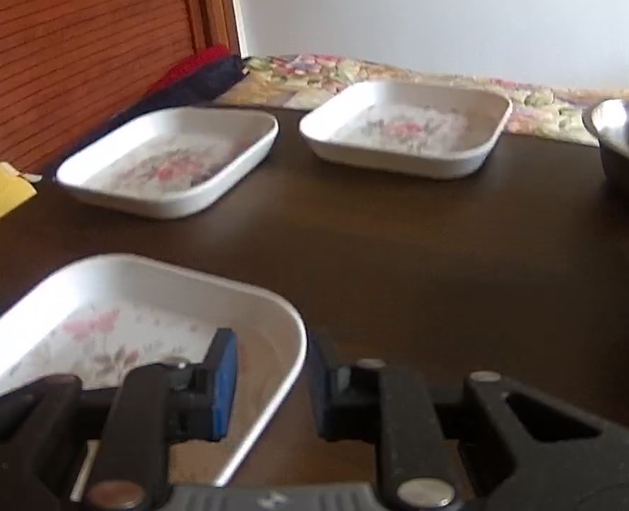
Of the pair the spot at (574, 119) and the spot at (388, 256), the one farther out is the spot at (574, 119).
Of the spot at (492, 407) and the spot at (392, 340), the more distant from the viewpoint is the spot at (392, 340).
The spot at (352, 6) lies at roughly 80.1 inches from the camera.
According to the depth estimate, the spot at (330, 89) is 50.5 inches from the camera.
